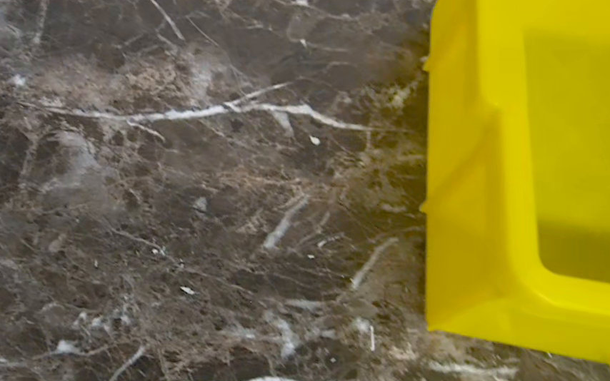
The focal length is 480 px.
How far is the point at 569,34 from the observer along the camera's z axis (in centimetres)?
38.4

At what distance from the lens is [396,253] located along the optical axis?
29.0 cm

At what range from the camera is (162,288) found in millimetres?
249

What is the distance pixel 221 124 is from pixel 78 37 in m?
0.112

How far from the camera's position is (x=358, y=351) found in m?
0.259

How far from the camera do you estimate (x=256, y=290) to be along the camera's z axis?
10.28 inches

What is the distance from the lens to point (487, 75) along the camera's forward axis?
225 millimetres

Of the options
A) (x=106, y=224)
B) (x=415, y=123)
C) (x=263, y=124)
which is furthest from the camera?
(x=415, y=123)

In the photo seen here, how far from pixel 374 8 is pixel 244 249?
19.8 centimetres

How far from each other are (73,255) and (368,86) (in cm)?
21.3

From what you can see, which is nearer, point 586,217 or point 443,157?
point 443,157

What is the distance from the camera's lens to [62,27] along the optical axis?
309mm

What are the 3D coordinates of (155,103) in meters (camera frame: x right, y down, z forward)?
(-0.095, -0.050, 0.299)

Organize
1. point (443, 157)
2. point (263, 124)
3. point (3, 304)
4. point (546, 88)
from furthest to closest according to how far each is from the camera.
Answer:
point (546, 88) → point (263, 124) → point (443, 157) → point (3, 304)

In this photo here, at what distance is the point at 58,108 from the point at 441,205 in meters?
0.227

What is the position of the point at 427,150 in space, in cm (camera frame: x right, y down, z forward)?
(7.1, -2.1, 31.9)

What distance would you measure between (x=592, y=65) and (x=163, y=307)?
324 mm

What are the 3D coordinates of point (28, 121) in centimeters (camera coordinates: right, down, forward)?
(-16.7, -3.9, 27.4)

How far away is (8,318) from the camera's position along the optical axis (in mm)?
223

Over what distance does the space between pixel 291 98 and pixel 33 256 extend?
182mm

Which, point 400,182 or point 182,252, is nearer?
point 182,252

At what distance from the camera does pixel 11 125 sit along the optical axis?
27.0cm
